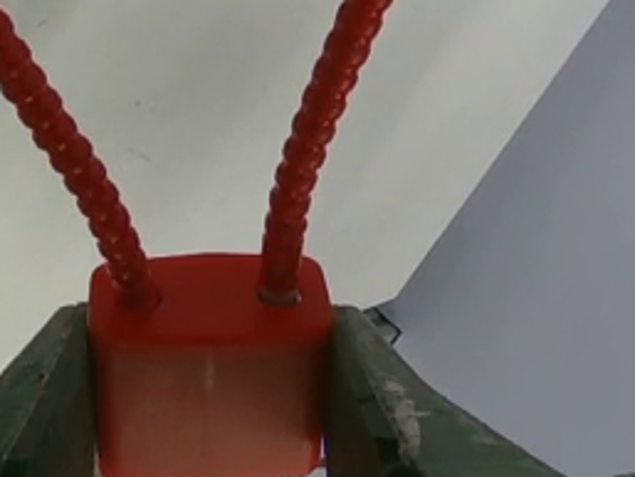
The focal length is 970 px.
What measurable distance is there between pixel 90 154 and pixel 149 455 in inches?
1.76

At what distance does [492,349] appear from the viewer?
0.699m

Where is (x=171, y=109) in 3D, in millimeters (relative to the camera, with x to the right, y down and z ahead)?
(-43, -38, 278)

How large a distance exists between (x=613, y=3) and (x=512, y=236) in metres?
0.167

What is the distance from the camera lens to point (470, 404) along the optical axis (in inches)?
28.00

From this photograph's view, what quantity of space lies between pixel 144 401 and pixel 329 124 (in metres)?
0.045

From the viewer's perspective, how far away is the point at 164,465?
13.5 cm

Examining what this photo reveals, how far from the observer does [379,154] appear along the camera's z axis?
0.449 metres

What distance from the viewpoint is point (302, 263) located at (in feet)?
0.450

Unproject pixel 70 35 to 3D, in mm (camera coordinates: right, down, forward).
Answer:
(-58, -47, 219)

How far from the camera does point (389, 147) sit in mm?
457

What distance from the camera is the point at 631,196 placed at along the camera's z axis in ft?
2.112

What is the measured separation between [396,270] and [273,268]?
50.7 centimetres

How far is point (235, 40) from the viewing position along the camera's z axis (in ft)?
0.918

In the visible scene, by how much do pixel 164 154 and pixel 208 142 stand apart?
23 mm

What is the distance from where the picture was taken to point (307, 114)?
4.61 inches

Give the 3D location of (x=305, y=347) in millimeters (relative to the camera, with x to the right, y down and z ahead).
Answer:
(-2, 14, 128)

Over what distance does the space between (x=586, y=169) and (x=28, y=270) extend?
463 millimetres
